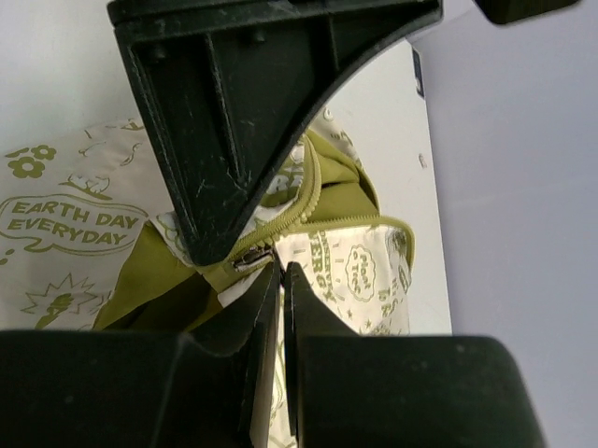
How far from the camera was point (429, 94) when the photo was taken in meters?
0.772

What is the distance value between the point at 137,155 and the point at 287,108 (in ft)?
0.610

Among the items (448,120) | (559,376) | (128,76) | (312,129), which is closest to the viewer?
(128,76)

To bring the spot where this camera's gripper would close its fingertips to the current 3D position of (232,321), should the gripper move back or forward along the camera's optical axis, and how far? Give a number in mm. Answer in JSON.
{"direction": "back", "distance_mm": 64}

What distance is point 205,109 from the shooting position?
4.63 inches

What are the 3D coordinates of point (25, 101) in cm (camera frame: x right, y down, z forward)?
(-18.1, -8.5, 23.9)

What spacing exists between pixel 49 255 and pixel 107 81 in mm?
145

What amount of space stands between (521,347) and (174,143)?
66.3 centimetres

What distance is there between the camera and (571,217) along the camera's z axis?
57.0 centimetres

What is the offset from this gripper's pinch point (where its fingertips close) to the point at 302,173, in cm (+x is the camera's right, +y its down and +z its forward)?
(0.8, -4.3, 2.1)

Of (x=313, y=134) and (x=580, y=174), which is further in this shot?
(x=580, y=174)

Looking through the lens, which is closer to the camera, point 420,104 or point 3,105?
point 3,105

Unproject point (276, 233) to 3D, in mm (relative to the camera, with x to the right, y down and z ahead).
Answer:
(-10, 2, 155)

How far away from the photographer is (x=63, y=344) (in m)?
0.033

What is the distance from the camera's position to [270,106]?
124mm

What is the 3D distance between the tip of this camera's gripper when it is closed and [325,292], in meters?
0.152

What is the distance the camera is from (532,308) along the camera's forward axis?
1.942 feet

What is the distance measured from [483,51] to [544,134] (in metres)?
0.213

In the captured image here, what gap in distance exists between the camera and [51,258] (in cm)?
22.0

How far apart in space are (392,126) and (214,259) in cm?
56.5

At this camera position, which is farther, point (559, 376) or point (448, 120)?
point (448, 120)

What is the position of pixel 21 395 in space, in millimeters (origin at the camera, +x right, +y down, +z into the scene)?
(-23, 14, 30)

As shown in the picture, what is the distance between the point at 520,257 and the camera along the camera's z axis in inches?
24.11

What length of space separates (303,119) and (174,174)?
4.7cm

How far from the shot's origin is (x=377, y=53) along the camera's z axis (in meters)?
0.119

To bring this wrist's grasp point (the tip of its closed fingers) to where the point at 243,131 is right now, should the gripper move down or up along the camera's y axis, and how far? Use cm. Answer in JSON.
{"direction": "up", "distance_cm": 5.0}

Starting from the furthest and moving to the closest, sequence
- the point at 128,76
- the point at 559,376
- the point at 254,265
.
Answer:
the point at 559,376 → the point at 254,265 → the point at 128,76
